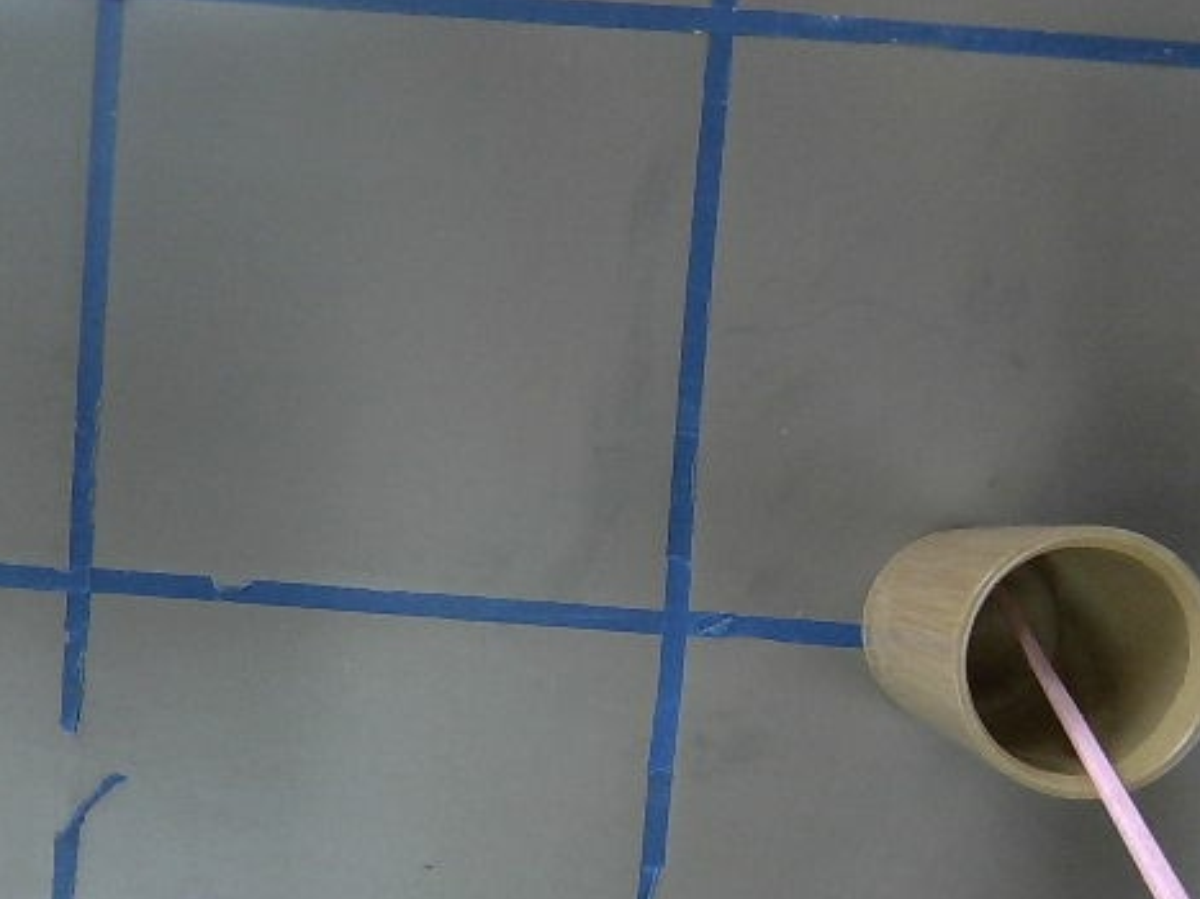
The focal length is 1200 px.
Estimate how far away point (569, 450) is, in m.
0.482
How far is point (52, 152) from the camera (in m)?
0.476
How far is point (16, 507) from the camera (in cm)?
48.8
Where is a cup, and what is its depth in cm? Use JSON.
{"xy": [1121, 617], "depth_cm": 41.2}
